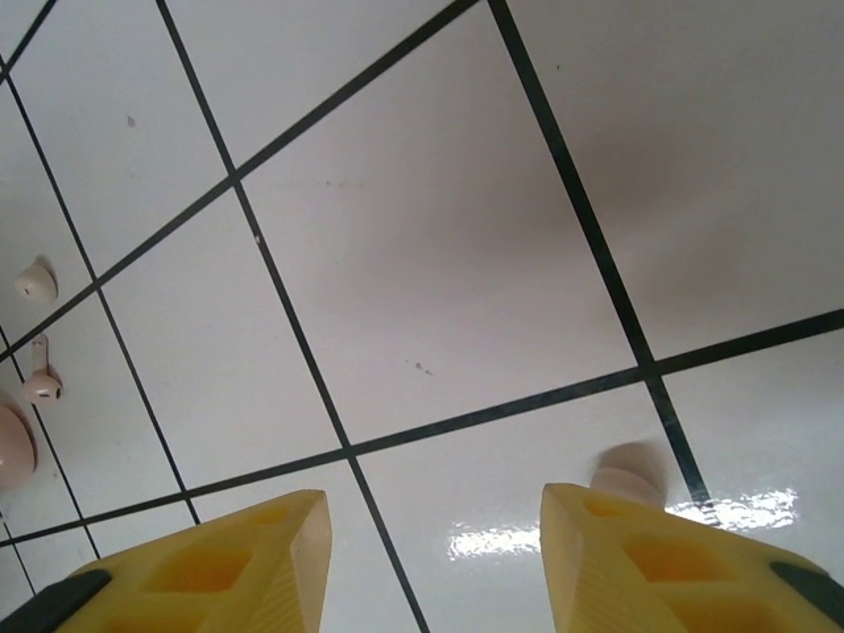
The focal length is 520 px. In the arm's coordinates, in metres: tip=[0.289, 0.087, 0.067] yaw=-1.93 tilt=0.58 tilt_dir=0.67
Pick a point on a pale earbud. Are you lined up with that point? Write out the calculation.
Pale earbud: pixel (36, 284)
Where the gripper would land: (532, 415)
Offset right in the image ≈ -0.239 m
Offset up in the image ≈ 0.030 m
Image right, in the arm's axes = (cos(yaw), sin(yaw)) = (cos(-1.93), sin(-1.93)) = (-0.352, -0.936)
Image up, in the arm's axes = (-sin(yaw), cos(yaw)) = (0.936, -0.352)
Move = offset right × image right + offset up × image up = -0.239 × (-0.352, -0.936) + 0.030 × (0.936, -0.352) = (0.112, 0.213) m
Goal = tip + move = (0.289, 0.087) + (0.112, 0.213) = (0.401, 0.300) m
Distance to move = √(0.112² + 0.213²) = 0.241 m
Lined up (within 0.02 m)? 0.241 ≥ 0.02, so no
